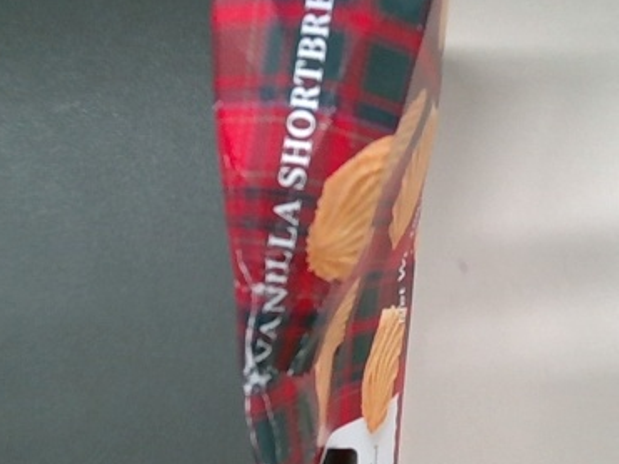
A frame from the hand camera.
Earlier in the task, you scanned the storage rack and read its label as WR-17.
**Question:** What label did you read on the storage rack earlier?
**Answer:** The storage rack's label was WR-17.

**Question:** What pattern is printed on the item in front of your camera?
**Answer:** Red and green tartan

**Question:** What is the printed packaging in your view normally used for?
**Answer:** Holding shortbread biscuits

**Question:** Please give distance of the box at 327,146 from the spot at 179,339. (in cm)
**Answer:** about 19.4cm

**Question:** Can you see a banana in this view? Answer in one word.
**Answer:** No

